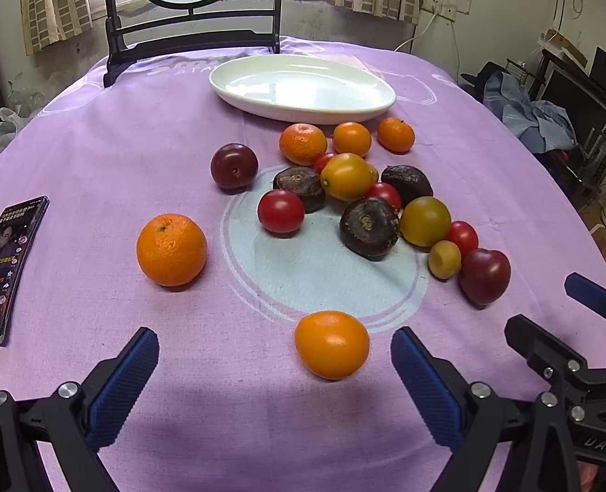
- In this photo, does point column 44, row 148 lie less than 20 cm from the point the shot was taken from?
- No
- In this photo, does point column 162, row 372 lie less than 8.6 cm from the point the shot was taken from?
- No
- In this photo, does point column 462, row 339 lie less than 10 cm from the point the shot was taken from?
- No
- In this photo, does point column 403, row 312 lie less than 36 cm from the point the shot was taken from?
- Yes
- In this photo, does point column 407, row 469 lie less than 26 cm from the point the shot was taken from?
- Yes
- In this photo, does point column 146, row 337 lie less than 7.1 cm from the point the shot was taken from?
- No
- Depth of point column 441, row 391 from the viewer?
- 7.1 cm
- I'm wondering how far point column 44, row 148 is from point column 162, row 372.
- 35.4 cm
